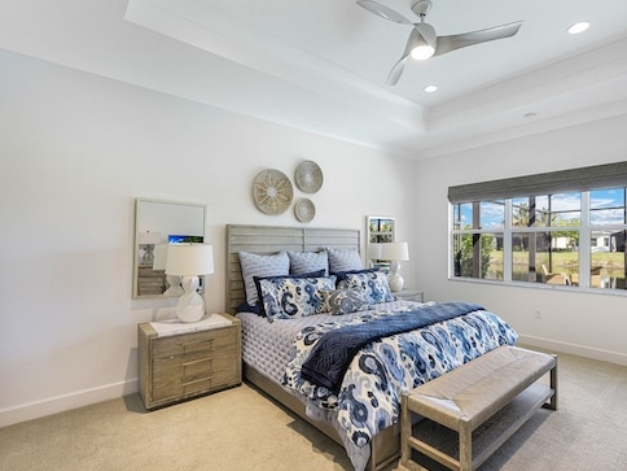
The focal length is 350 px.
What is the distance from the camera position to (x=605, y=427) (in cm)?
222

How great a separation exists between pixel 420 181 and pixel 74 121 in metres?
4.44

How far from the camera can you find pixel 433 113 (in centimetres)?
435

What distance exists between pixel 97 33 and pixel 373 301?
3093 mm

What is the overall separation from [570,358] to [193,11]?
4825 mm

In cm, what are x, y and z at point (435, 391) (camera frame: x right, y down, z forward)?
(74, 92, 198)

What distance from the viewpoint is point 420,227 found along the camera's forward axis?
17.9ft

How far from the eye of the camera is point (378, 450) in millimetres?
1928

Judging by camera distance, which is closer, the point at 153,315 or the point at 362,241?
the point at 153,315

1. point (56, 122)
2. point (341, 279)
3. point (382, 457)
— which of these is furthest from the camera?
point (341, 279)

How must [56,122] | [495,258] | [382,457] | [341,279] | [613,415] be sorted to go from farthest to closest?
[495,258] → [341,279] → [56,122] → [613,415] → [382,457]

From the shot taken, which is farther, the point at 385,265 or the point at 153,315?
the point at 385,265

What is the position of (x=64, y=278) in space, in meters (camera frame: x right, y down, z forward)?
(-1.90, 0.33, 2.83)

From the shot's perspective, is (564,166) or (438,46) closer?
(438,46)

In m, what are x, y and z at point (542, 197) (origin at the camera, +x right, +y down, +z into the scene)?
(2.89, -0.47, 4.13)

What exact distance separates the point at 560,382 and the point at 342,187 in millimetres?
3208

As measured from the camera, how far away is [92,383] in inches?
115

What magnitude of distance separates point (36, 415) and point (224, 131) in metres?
2.80

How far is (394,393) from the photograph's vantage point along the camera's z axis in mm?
1982

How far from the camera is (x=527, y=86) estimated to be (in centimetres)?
341

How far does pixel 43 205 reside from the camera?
109 inches

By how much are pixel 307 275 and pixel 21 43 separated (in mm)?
2817

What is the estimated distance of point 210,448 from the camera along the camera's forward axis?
7.29ft
